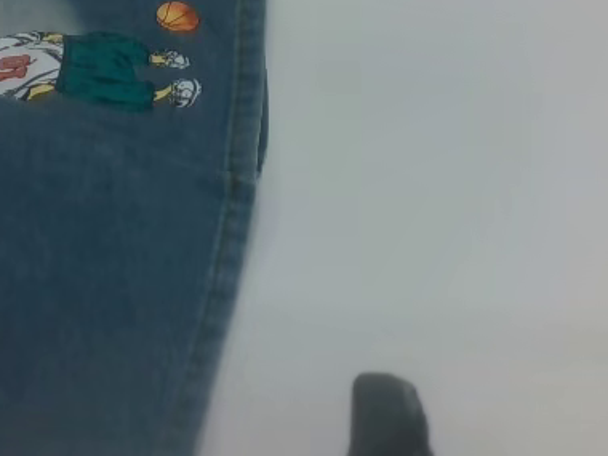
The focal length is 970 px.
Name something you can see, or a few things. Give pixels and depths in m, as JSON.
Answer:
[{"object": "hem", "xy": [220, 266], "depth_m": 0.532}]

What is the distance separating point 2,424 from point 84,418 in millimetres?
39

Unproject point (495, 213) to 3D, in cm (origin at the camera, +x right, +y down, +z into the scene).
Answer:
(11.0, -0.9, 56.8)

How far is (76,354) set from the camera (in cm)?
49.1

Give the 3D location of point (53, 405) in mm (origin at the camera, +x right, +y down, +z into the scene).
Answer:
(-122, 86, 474)

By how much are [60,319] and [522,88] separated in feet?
1.061

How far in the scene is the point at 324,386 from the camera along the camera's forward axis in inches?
19.64

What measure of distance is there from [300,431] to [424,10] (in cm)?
32.0

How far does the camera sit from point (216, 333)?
20.00 inches

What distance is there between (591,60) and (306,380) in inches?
11.87

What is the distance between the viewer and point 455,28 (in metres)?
0.657

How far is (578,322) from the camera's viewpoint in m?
0.530

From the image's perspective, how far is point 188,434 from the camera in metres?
0.475

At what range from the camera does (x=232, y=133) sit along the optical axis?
58.7 cm

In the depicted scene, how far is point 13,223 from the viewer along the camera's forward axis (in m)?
0.528
